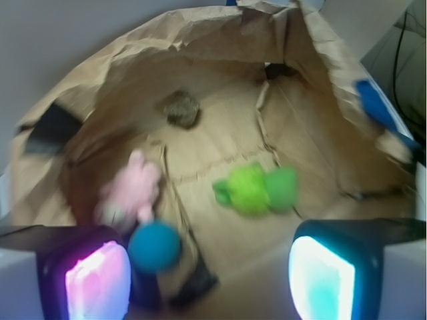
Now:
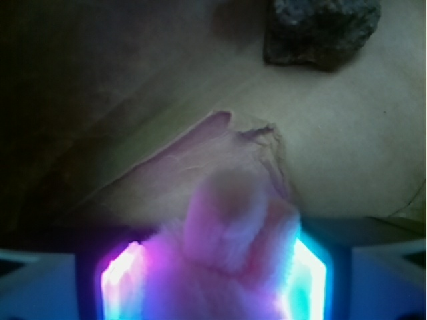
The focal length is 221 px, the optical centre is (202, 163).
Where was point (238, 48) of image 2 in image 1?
[161, 116]
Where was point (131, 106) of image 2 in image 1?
[123, 127]
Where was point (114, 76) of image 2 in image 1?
[121, 118]
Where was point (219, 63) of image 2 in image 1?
[154, 119]
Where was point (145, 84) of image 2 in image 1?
[129, 121]
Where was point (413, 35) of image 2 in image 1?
[217, 122]
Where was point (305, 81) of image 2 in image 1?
[178, 131]
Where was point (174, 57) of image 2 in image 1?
[140, 115]
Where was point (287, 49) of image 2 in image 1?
[172, 121]
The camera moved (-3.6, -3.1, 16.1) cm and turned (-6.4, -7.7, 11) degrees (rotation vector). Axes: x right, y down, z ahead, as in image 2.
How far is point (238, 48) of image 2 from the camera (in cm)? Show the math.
In image 1: (161, 116)
Lens distortion: small
With the camera's turn undone = (161, 116) rotated by (6.4, 7.7, -11) degrees = (180, 97)
Parallax in x = 180 - 238 = -58 px
Pixels from centre = 180 - 202 = -22 px
Depth = (focal length · move right - pixels from centre · move ahead) / parallax = (221 · (-3.6) - (-22) · 16.1) / (-58) = (-795.6 - (-354.2)) / (-58) = -441.4 / (-58) = 7.6 cm
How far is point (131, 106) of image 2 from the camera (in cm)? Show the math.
In image 1: (123, 127)
Lens distortion: small
With the camera's turn undone = (123, 127) rotated by (6.4, 7.7, -11) degrees = (146, 116)
Parallax in x = 146 - 131 = 15 px
Pixels from centre = 146 - 202 = -56 px
Depth = (focal length · move right - pixels from centre · move ahead) / parallax = (221 · (-3.6) - (-56) · 16.1) / 15 = (-795.6 - (-901.6)) / 15 = 106 / 15 = 7.1 cm
